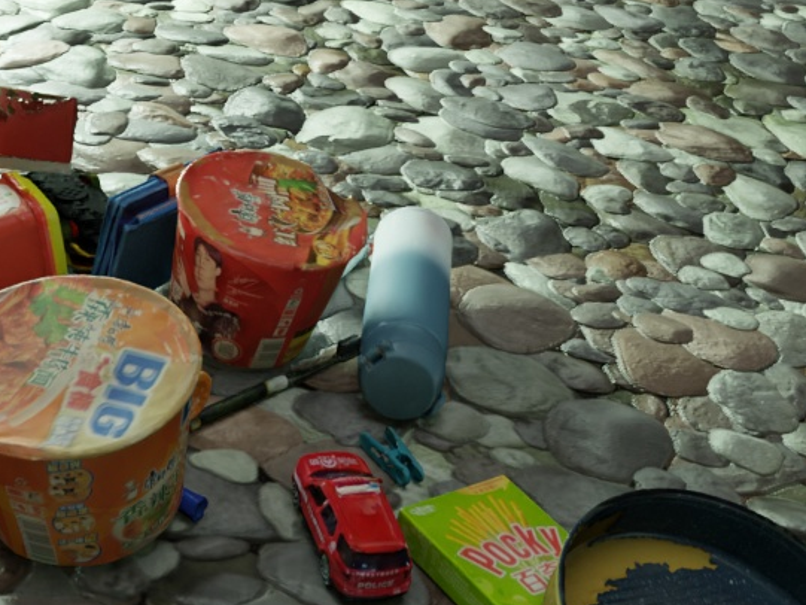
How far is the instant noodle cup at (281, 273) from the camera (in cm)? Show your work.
Edges: (258, 150), (258, 370)
True size across the line of sight ≈ 15.7 cm
Apparent size = 370 - 150 = 220 px
Focal length ≈ 1370 px
Depth = focal length × true size / apparent size = 1370 × 15.7 / 220 = 97.8 cm
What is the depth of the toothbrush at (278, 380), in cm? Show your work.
Edges: (192, 422), (361, 342)
True size across the line of sight ≈ 13.0 cm
Apparent size = √((361 - 192)² + (422 - 342)²) = 187 px
Depth = focal length × true size / apparent size = 1370 × 13.0 / 187 = 95.2 cm
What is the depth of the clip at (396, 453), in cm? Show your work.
Edges: (361, 432), (407, 486)
True size across the line of sight ≈ 4.7 cm
Apparent size = √((407 - 361)² + (486 - 432)²) = 71 px
Depth = focal length × true size / apparent size = 1370 × 4.7 / 71 = 90.7 cm
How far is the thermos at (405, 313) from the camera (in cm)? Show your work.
Edges: (419, 206), (394, 421)
True size across the line of sight ≈ 16.0 cm
Apparent size = √((419 - 394)² + (421 - 206)²) = 216 px
Depth = focal length × true size / apparent size = 1370 × 16.0 / 216 = 101.5 cm
